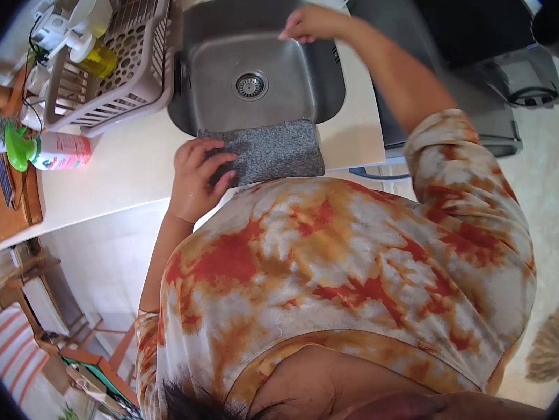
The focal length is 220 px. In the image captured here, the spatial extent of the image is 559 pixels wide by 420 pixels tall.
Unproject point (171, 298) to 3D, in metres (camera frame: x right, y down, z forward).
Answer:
(-0.108, 0.087, 0.181)

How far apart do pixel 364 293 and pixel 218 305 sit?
0.116m

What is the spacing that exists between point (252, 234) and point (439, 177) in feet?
0.673

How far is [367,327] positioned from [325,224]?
8.9 centimetres

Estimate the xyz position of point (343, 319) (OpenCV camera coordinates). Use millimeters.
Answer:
(45, 77, 132)

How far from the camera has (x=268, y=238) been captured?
19.6cm

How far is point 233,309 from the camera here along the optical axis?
0.160 meters

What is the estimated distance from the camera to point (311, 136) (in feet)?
1.300

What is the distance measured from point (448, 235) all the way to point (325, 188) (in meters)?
0.124

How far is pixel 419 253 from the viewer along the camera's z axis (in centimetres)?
13.8

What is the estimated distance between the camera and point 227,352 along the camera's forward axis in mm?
136

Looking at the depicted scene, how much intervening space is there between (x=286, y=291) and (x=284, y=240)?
46mm

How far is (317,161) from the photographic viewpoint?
402 mm

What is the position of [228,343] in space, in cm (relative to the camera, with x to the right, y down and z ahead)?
(-4.1, 10.5, 14.2)

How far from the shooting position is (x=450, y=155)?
0.172 metres

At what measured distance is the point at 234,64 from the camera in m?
0.535

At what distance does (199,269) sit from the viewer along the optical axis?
0.187 meters
